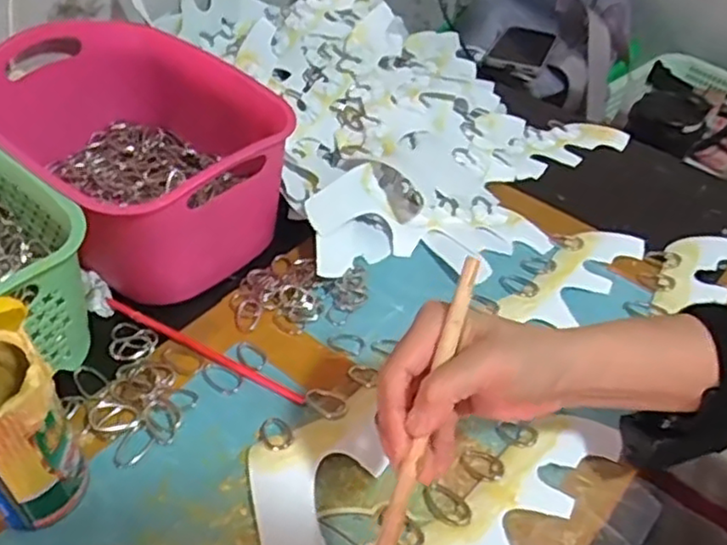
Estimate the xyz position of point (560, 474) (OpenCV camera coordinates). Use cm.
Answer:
(13.2, 13.6, 46.5)

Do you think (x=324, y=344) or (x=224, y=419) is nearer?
(x=224, y=419)

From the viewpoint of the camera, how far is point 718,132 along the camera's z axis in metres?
1.06

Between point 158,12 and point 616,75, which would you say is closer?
point 158,12

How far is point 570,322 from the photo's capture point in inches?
22.05

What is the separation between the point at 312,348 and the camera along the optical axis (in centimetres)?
52.8

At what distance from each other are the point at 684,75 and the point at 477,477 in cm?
91.0

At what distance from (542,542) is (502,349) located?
15.4 centimetres

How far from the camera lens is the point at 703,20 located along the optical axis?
1037 mm

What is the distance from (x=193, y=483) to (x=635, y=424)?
285 millimetres

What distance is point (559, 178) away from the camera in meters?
0.70

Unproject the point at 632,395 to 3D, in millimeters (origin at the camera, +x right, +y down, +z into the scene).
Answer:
(152, 69, 392)

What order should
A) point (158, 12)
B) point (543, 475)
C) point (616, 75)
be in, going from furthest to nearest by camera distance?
point (616, 75), point (158, 12), point (543, 475)

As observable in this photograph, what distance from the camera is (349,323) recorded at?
1.804ft

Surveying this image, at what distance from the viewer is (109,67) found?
2.109 ft

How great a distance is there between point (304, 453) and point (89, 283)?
0.21 meters

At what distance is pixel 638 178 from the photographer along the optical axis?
2.335 ft

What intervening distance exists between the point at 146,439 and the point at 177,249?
0.461ft

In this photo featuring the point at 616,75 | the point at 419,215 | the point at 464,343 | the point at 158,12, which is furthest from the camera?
the point at 616,75

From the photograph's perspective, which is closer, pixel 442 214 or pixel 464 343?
pixel 464 343

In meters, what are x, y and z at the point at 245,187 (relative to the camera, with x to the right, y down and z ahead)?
(-0.091, -0.066, 0.518)

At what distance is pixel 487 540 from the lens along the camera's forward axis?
426 millimetres

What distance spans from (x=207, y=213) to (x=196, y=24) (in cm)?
34.5
